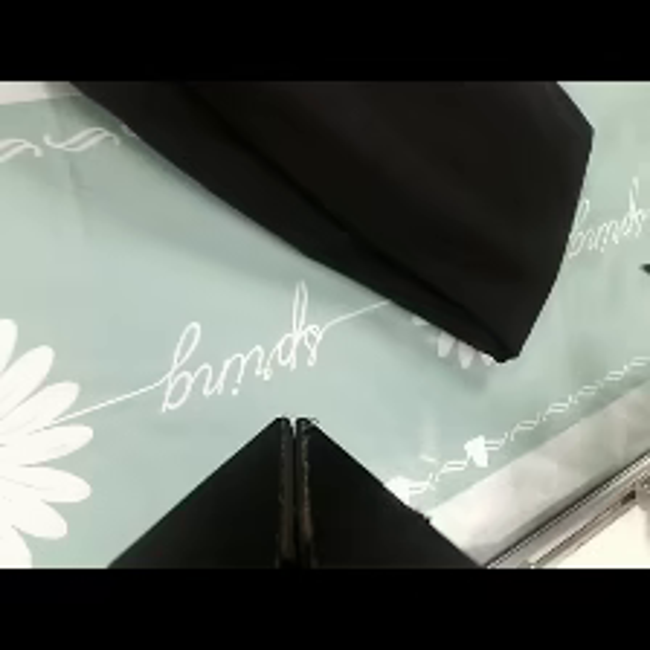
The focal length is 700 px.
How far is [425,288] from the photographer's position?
1.393 feet

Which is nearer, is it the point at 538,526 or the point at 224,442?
the point at 224,442

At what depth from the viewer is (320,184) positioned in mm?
374

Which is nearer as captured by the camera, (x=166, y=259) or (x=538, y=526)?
(x=166, y=259)

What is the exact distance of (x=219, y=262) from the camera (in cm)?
34.6

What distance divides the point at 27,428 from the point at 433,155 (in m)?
0.273

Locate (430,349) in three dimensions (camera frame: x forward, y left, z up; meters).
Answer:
(0.431, -0.079, -0.008)

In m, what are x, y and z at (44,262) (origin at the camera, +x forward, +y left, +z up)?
(0.300, 0.111, 0.032)

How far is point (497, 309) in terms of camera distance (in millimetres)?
451

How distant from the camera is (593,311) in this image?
52.5 centimetres

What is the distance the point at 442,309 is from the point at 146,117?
211mm

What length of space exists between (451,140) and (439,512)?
0.231 m

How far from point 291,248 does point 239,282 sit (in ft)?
0.122

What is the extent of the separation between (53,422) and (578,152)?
1.273 feet

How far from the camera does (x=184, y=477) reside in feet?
1.114

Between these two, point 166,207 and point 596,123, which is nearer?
point 166,207

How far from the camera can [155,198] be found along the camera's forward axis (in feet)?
1.072

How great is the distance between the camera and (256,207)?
0.357m

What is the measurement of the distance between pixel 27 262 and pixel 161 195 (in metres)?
0.069

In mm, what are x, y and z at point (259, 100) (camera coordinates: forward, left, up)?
(351, 22, 119)

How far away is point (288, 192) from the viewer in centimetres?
36.8
